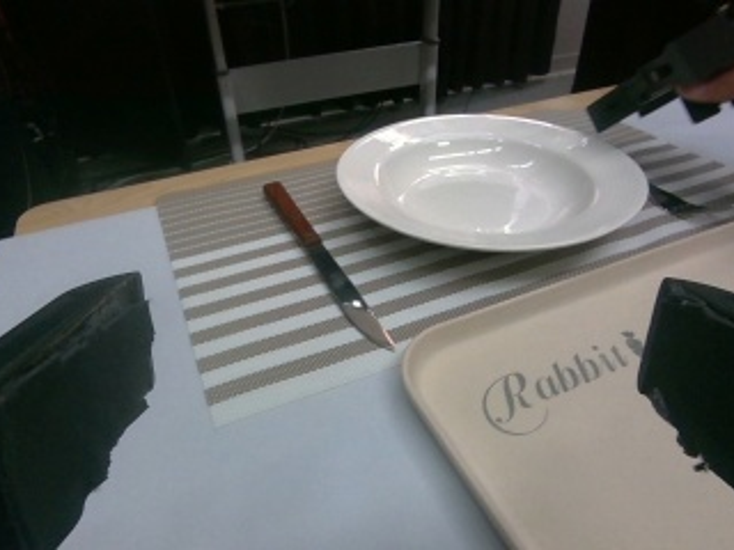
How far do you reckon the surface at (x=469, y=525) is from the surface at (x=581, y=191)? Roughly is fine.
about 26 centimeters

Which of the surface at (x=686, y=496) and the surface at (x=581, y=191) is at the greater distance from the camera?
the surface at (x=581, y=191)

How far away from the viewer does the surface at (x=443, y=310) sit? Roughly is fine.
about 29 centimeters

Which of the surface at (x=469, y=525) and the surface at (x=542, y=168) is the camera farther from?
the surface at (x=542, y=168)

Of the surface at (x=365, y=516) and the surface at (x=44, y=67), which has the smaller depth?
the surface at (x=365, y=516)

